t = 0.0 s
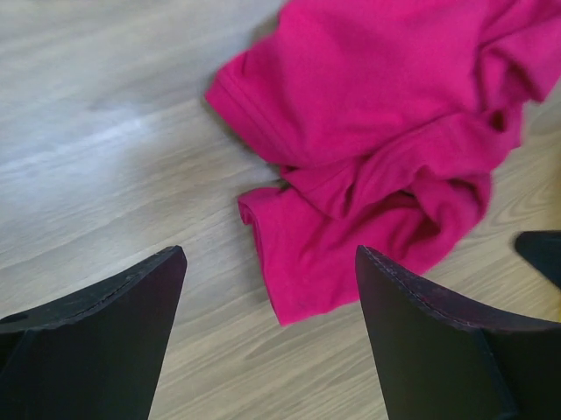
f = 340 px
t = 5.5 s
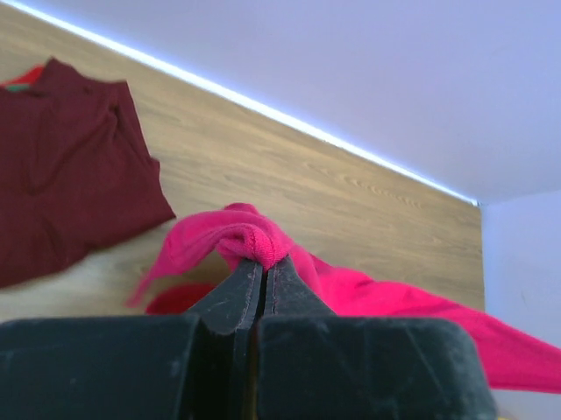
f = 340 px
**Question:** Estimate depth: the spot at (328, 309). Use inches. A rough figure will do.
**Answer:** Approx. 3 inches.

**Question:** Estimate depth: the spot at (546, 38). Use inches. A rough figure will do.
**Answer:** Approx. 17 inches.

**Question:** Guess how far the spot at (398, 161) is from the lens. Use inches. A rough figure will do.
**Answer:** Approx. 31 inches.

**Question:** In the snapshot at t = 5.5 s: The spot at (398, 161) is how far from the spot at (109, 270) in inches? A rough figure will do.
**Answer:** Approx. 25 inches.

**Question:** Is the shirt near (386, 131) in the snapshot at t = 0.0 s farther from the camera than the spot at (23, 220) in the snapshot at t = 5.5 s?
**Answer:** No.

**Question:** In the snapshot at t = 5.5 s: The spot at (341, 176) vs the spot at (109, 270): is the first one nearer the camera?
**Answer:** No.

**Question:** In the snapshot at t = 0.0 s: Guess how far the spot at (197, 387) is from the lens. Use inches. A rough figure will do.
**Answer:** Approx. 11 inches.

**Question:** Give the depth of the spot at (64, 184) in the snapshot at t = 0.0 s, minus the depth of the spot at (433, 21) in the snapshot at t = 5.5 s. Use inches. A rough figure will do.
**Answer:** -8 inches.

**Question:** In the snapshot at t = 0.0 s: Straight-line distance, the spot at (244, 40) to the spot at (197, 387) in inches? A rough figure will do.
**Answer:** Approx. 10 inches.

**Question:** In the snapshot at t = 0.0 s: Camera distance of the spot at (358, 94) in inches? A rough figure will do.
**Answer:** Approx. 8 inches.

